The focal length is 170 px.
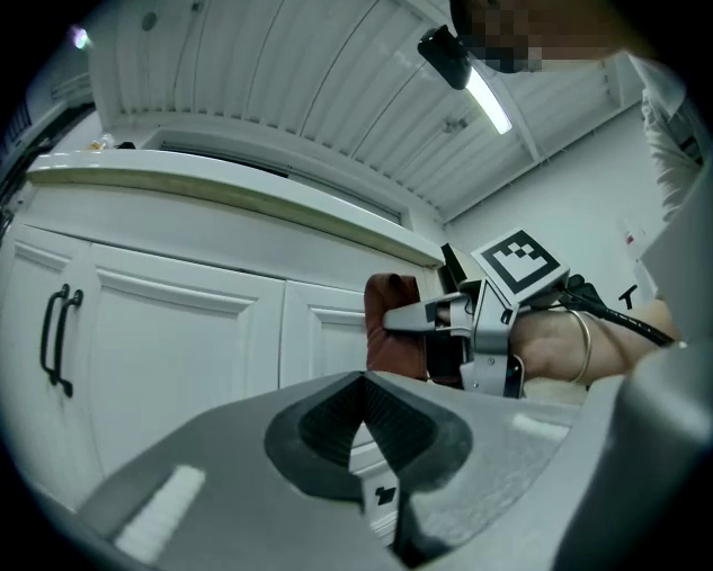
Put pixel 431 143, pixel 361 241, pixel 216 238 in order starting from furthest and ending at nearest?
pixel 431 143, pixel 361 241, pixel 216 238

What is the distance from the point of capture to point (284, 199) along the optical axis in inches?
8.44

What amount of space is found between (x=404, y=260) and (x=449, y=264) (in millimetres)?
1782

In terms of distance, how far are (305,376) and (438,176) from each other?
2.846m

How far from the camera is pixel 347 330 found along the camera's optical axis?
0.800 ft

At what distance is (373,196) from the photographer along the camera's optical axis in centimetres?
223.7

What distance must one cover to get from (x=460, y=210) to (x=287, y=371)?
10.489 feet

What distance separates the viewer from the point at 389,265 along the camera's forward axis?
0.333 m

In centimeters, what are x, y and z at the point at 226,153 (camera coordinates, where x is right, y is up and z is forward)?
(-156.2, 159.5, 144.2)

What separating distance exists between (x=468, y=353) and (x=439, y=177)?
2.788 m

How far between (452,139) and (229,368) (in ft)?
8.888

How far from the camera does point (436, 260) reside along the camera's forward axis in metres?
0.379

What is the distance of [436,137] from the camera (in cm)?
157.3

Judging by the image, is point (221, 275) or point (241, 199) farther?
point (241, 199)

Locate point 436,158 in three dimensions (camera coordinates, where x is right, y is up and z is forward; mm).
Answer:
(1063, 1704, 1829)

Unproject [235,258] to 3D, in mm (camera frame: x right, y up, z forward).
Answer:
(-155, 35, 190)

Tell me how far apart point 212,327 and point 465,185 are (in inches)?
124.28

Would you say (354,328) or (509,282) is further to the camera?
(354,328)

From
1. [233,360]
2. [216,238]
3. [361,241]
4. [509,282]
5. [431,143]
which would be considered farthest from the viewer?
[431,143]

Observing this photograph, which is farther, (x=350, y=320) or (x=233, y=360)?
(x=350, y=320)

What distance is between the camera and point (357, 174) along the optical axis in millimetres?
2003

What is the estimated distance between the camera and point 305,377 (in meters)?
0.188

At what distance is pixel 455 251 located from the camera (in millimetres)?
1848
